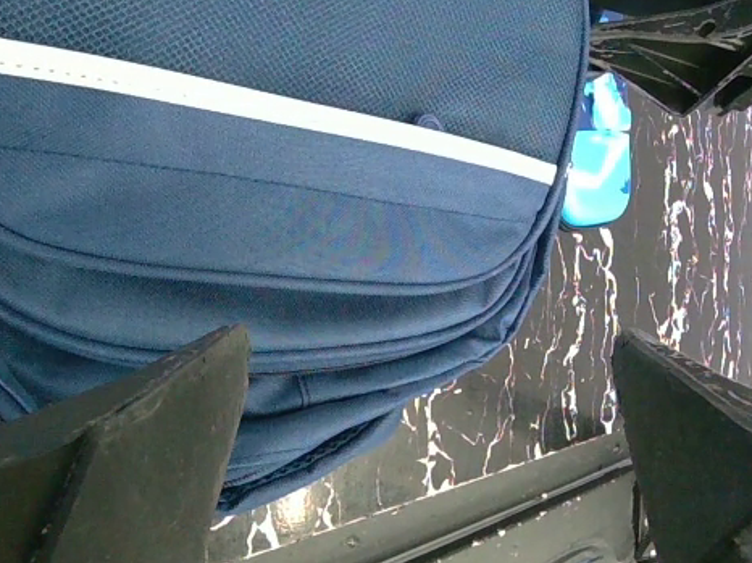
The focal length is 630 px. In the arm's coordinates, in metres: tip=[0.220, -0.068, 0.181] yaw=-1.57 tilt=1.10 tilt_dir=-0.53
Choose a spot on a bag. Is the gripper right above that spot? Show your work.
Bag: pixel (267, 100)
Going straight down, the gripper lands at: (235, 315)
Error right in the picture ≈ 0.000 m
Error up in the picture ≈ 0.071 m
Picture right, in the arm's axes = (cos(yaw), sin(yaw)) = (cos(-1.57), sin(-1.57)) = (0.001, -1.000)
Picture up, in the arm's axes = (-sin(yaw), cos(yaw)) = (1.000, 0.001)
Move = error right · picture right + error up · picture up = 0.000 · (0.001, -1.000) + 0.071 · (1.000, 0.001) = (0.071, 0.000) m
New position = tip + move = (0.220, -0.068) + (0.071, 0.000) = (0.291, -0.068) m
Length of the move = √(0.071² + 0.000²) = 0.071 m
Lined up (within 0.02 m)? 0.071 ≥ 0.02, so no
